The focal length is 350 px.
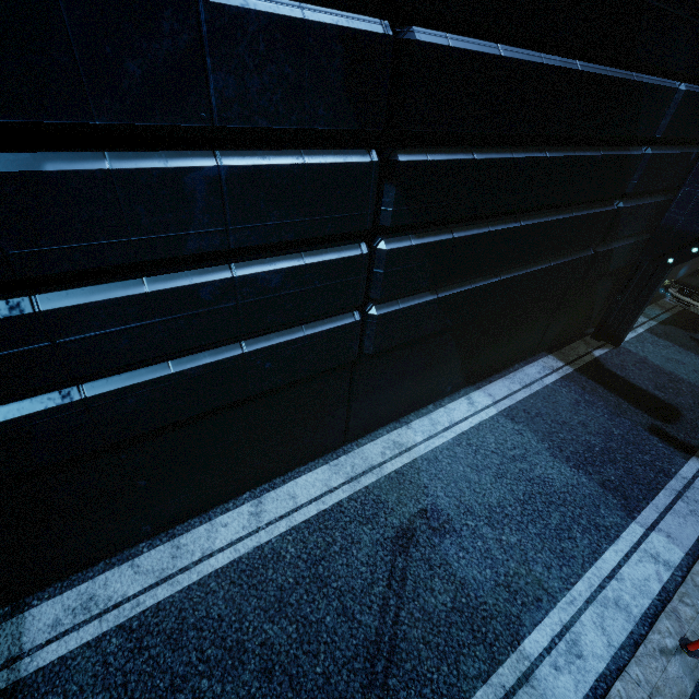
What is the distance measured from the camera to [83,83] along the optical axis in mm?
2133

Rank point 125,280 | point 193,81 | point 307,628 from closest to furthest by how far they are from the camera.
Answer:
point 193,81
point 125,280
point 307,628

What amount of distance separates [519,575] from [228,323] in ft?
17.6

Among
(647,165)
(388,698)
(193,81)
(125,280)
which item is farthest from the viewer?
(647,165)

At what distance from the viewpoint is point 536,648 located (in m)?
4.43

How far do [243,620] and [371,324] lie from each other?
163 inches

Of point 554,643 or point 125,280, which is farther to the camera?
point 554,643

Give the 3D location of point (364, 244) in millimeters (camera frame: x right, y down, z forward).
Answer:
(172, -1227, 4070)

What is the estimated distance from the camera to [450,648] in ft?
14.3

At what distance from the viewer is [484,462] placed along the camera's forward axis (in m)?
6.61

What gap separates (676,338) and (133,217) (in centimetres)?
1438

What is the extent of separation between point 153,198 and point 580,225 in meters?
7.00

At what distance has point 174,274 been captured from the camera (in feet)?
10.2

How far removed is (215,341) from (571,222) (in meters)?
6.33

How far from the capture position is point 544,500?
19.9 ft

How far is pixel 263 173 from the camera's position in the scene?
298cm

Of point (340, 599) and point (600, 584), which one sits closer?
point (340, 599)

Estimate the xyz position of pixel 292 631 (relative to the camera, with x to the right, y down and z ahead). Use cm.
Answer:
(-72, 353, 437)

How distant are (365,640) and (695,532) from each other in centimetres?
582

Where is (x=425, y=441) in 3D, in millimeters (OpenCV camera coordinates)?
(1497, 1821, 6895)

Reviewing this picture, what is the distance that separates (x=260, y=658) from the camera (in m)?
4.15

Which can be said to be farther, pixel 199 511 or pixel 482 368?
pixel 482 368

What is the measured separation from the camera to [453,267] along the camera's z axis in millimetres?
5094
